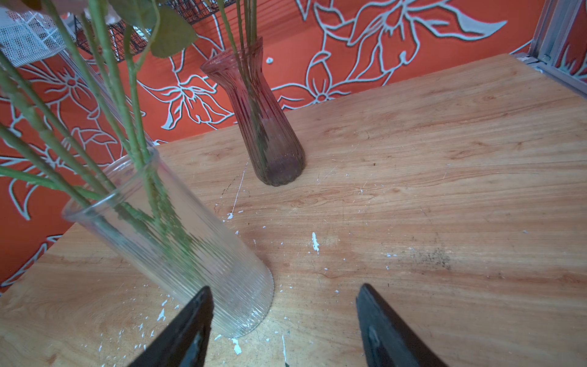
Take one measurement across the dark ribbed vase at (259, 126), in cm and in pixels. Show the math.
Actual span ≈ 21.5 cm
Edge pixels: (230, 50), (282, 184)
Span in the image = √((282 − 230)² + (184 − 50)²) = 144 px
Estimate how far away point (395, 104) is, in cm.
44.9
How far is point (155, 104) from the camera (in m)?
0.747
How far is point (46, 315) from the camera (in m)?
0.371
